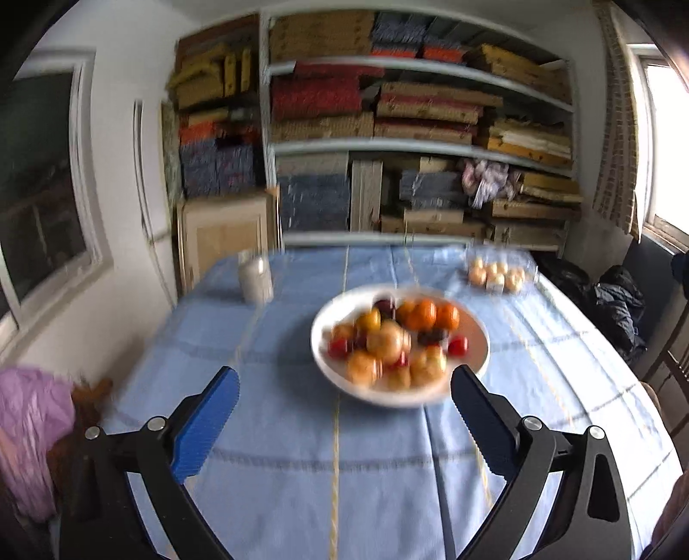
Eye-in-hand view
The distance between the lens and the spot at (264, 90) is 1.04m.
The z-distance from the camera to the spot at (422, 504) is 0.19m.
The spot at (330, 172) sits 1.31m from the camera.
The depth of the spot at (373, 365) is 0.31m.
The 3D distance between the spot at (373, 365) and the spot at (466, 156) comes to 1.45m.
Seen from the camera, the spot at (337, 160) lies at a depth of 1.28m.
